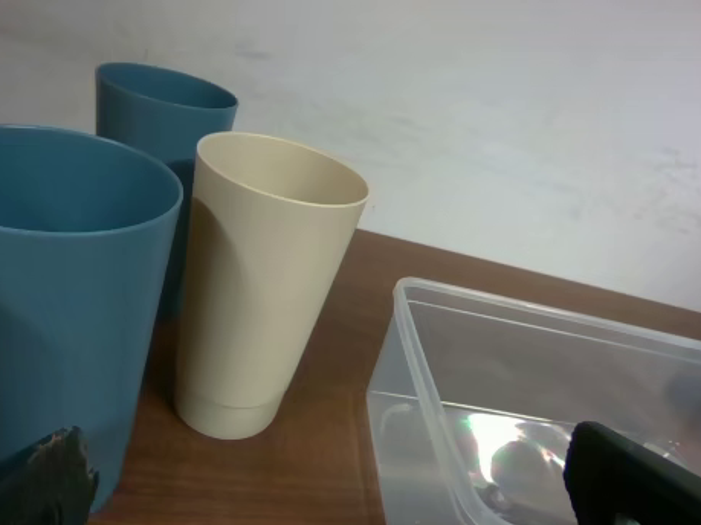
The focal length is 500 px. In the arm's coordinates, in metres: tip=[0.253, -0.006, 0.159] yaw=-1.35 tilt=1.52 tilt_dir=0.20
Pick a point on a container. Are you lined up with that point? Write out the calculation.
Container: pixel (501, 368)
Spot straight below the gripper: below the picture
Gap right in the picture ≈ 0.170 m
Gap up in the picture ≈ 0.226 m
Picture right, in the arm's axes = (cos(yaw), sin(yaw)) = (cos(-1.35), sin(-1.35)) = (0.219, -0.976)
Picture up, in the arm's axes = (-sin(yaw), cos(yaw)) = (0.976, 0.219)
Move = gap right · picture right + gap up · picture up = 0.170 · (0.219, -0.976) + 0.226 · (0.976, 0.219) = (0.258, -0.116) m
Goal = tip + move = (0.253, -0.006) + (0.258, -0.116) = (0.511, -0.122) m
Distance to move = √(0.258² + (-0.116)²) = 0.283 m
Lined up (within 0.02 m)? 0.283 ≥ 0.02, so no
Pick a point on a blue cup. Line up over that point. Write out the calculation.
Blue cup: pixel (38, 206)
Spot straight below the gripper: below the picture
Gap right in the picture ≈ -0.121 m
Gap up in the picture ≈ 0.133 m
Picture right, in the arm's axes = (cos(yaw), sin(yaw)) = (cos(-1.35), sin(-1.35)) = (0.219, -0.976)
Picture up, in the arm's axes = (-sin(yaw), cos(yaw)) = (0.976, 0.219)
Move = gap right · picture right + gap up · picture up = -0.121 · (0.219, -0.976) + 0.133 · (0.976, 0.219) = (0.103, 0.147) m
Goal = tip + move = (0.253, -0.006) + (0.103, 0.147) = (0.356, 0.141) m
Distance to move = √(0.103² + 0.147²) = 0.179 m
Lined up to begin with (within 0.02 m)? 0.179 ≥ 0.02, so no
